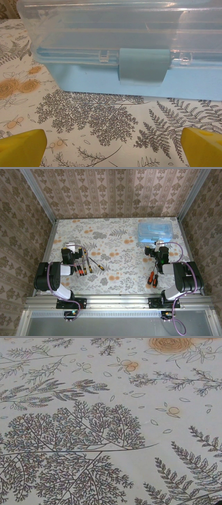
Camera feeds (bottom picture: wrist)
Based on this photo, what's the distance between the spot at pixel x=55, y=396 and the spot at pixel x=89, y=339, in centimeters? 9.0 cm
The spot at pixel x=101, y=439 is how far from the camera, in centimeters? 20.5 cm
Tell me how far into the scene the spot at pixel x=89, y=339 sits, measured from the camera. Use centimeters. 29.5 cm
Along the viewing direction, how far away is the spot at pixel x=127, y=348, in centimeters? 27.9 cm
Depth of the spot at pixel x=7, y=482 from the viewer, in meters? 0.183 m
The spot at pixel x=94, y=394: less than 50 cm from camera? yes
